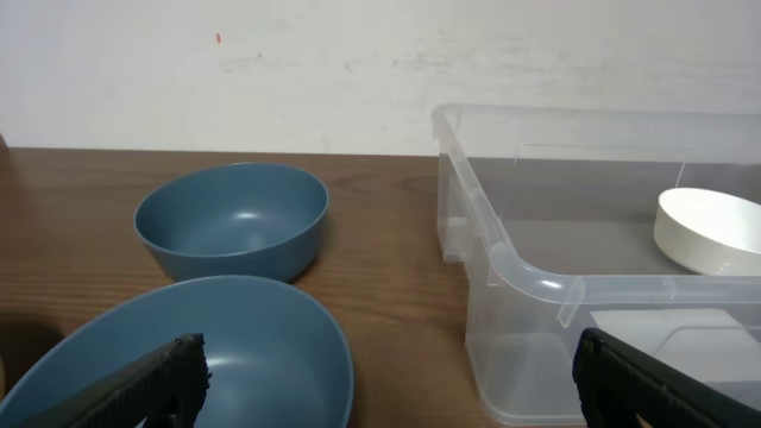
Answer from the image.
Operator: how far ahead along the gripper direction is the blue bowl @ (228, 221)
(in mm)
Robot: 290
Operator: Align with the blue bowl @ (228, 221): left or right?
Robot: left
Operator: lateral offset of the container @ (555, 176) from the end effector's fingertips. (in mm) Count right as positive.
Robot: +189
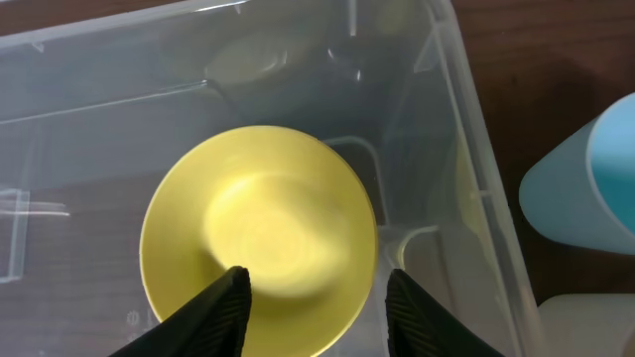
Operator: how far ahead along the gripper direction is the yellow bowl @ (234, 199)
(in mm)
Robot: 86
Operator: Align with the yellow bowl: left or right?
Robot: left
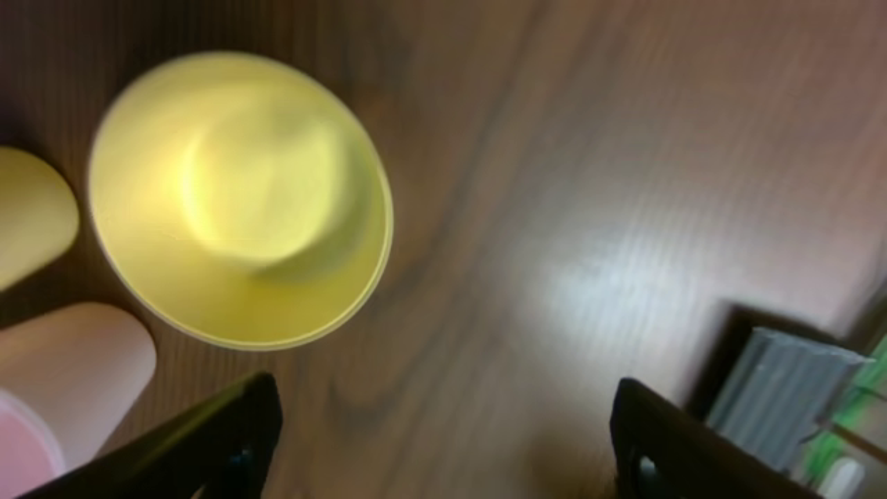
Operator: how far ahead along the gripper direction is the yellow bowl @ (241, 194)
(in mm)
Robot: 135
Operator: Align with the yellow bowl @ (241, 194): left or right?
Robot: left
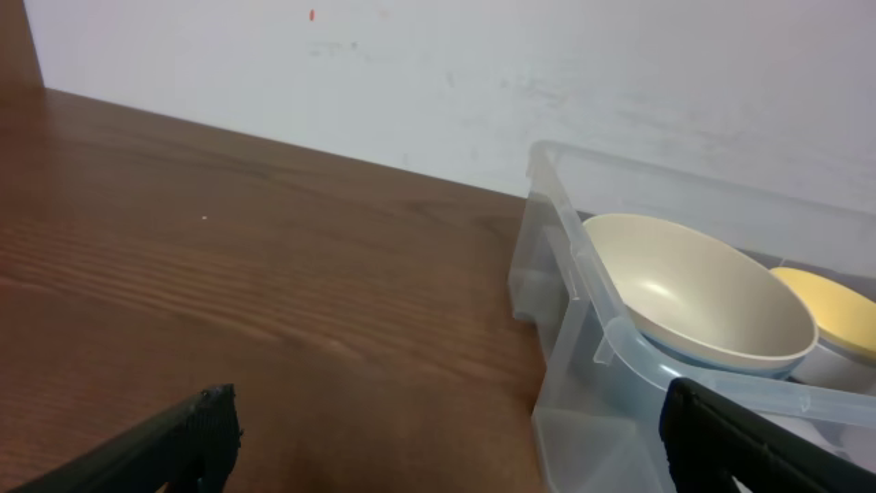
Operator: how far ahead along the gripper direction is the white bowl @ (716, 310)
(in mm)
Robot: 236
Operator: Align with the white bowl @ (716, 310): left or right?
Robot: right
